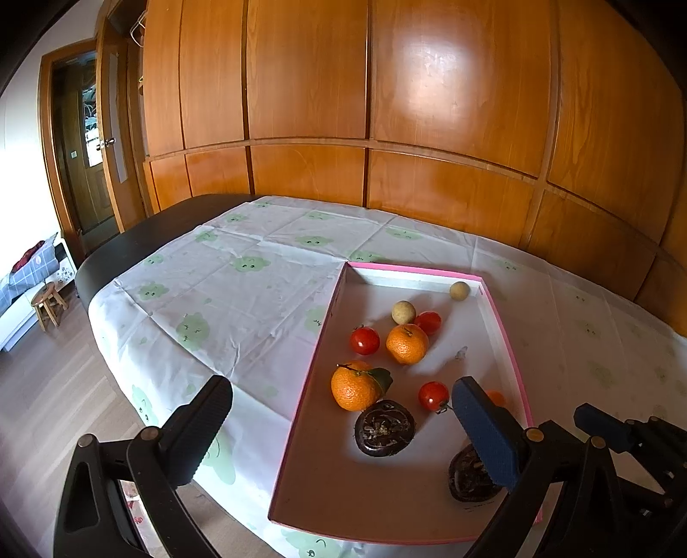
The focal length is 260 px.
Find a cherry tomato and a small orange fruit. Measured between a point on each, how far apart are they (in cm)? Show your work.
Cherry tomato: at (363, 340), depth ~ 24.3 cm
Small orange fruit: at (406, 341), depth ~ 22.5 cm
Gap across the image ~ 3.7 cm
Depth gap = 24.3 - 22.5 = 1.8 cm
Distance = sqrt(gap across the image**2 + depth gap**2) = sqrt(3.7**2 + 1.8**2) = 4.1 cm
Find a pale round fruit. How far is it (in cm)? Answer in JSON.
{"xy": [404, 310], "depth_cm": 27.4}
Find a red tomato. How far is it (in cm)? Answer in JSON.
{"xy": [428, 322], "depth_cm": 26.1}
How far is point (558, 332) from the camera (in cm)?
27.9
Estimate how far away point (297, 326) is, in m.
0.29
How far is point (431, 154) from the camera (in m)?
0.47
